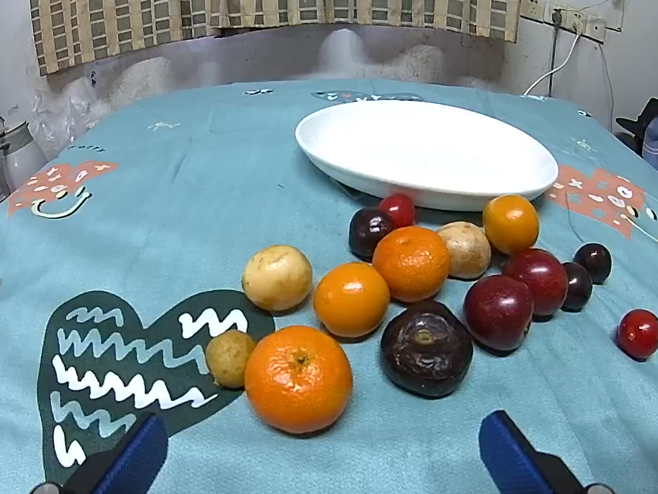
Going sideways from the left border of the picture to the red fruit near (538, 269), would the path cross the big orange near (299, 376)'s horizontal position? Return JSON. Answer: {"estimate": "yes"}
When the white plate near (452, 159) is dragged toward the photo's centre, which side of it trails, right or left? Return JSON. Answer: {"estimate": "right"}
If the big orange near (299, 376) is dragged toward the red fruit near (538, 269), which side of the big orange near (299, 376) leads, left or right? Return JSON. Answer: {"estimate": "right"}
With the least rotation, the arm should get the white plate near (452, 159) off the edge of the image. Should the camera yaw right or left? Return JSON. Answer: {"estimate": "left"}
